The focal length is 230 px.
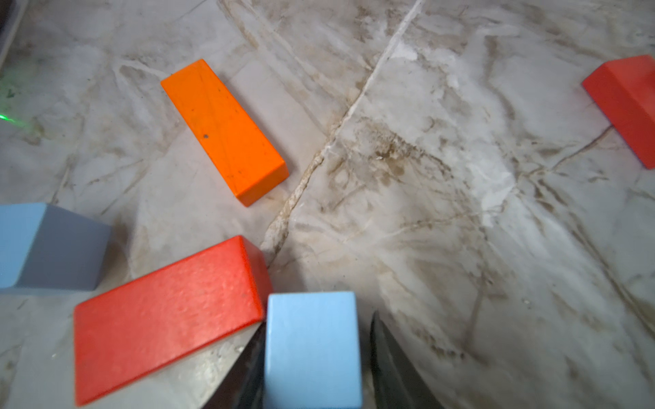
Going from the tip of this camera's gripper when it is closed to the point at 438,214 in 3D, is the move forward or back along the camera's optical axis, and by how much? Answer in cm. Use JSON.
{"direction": "forward", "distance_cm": 2.2}

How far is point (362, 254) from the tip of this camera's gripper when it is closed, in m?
0.037

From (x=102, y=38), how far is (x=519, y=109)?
29.2 cm

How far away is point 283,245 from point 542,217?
0.130m

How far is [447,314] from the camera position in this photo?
100 millimetres

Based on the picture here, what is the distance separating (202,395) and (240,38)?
7.83 inches

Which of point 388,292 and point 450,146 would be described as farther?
point 450,146

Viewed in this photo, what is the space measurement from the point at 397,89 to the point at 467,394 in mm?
150

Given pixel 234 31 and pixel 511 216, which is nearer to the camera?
pixel 511 216

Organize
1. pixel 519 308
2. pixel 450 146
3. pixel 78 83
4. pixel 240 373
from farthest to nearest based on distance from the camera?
1. pixel 78 83
2. pixel 450 146
3. pixel 519 308
4. pixel 240 373

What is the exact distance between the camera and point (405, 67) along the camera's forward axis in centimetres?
15.3

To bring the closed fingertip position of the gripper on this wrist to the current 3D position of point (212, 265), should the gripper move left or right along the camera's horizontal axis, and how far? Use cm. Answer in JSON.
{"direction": "left", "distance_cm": 4.0}

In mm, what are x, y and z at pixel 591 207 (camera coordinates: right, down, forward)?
(137, 2, 117)

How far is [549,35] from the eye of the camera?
0.531 feet

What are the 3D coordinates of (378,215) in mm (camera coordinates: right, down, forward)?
(28, 6, 117)

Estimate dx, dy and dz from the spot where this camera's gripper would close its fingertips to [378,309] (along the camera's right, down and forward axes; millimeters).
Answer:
(24, -7, 6)

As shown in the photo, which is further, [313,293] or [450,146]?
[450,146]

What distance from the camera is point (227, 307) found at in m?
0.076

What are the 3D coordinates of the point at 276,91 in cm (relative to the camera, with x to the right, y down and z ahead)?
(-3.0, -6.7, 14.8)

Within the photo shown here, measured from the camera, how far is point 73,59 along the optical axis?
0.162 m

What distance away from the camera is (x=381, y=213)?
0.117m

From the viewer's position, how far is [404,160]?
12.8 centimetres

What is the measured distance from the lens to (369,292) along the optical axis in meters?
0.104

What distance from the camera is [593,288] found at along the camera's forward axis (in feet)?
0.339

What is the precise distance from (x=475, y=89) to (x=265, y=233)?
15.2 centimetres

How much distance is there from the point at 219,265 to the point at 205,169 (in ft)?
0.220

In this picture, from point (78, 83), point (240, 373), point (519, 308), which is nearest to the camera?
point (240, 373)
